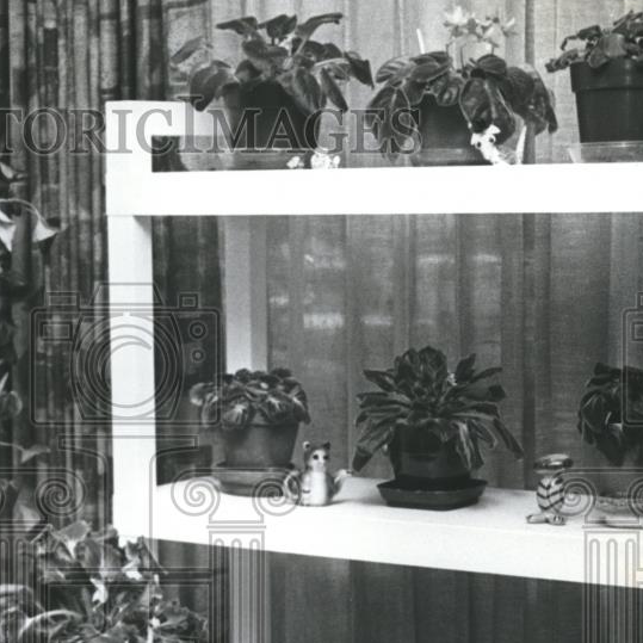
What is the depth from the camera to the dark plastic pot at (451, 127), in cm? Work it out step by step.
Edges: (410, 160), (485, 160)
Actual size across the line of sight ~ 9.8 cm
Size in pixels = 485 - 410 = 75 px
Focal length ~ 1550 px
Depth = focal length * actual size / size in pixels = 1550 * 9.8 / 75 = 202.5 cm
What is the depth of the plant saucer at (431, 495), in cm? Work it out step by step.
Edges: (379, 495), (483, 493)
Actual size across the line of sight ~ 14.0 cm
Size in pixels = sqrt((483 - 379)**2 + (495 - 493)**2) = 104 px
Depth = focal length * actual size / size in pixels = 1550 * 14.0 / 104 = 208.7 cm
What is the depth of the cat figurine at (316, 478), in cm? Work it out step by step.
Edges: (330, 443), (296, 504)
Actual size across the line of sight ~ 9.7 cm
Size in pixels = sqrt((330 - 296)**2 + (504 - 443)**2) = 70 px
Depth = focal length * actual size / size in pixels = 1550 * 9.7 / 70 = 214.8 cm
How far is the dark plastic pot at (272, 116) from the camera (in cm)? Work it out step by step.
Edges: (227, 119), (319, 119)
Actual size across the line of sight ~ 12.6 cm
Size in pixels = 319 - 227 = 92 px
Depth = focal length * actual size / size in pixels = 1550 * 12.6 / 92 = 212.3 cm
